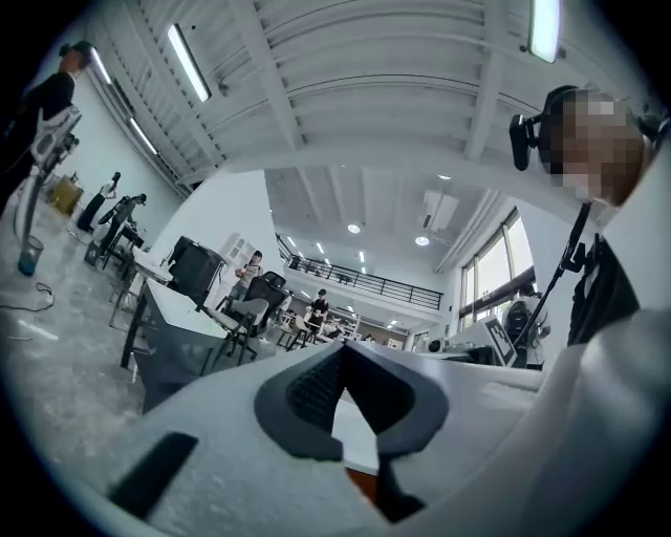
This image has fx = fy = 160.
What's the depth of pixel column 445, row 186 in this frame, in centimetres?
393.3 cm
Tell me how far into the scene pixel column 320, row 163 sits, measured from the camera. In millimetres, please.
1656 mm
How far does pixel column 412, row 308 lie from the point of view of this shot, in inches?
230.4 in
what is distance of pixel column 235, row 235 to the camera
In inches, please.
134.6 in
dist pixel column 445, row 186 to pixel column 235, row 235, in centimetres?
591.4 cm
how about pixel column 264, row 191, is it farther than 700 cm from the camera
nope
